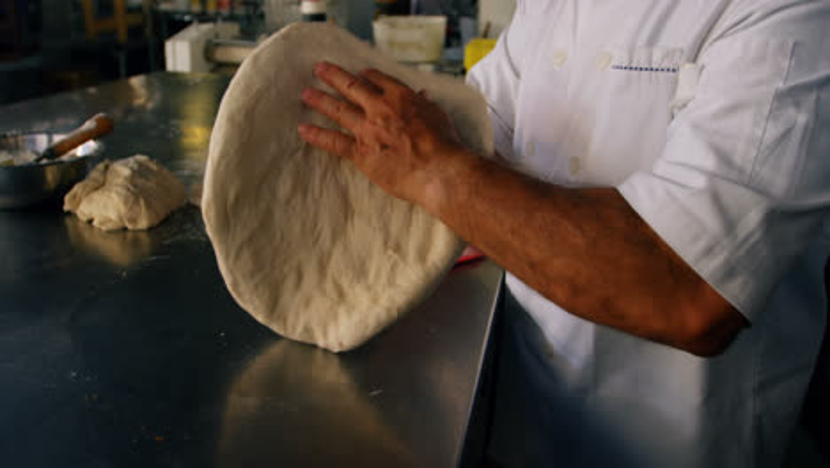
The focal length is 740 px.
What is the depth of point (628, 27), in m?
1.051
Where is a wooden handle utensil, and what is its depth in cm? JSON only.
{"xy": [78, 137], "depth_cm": 145.3}
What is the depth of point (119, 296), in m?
1.121
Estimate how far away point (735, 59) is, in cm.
86.7
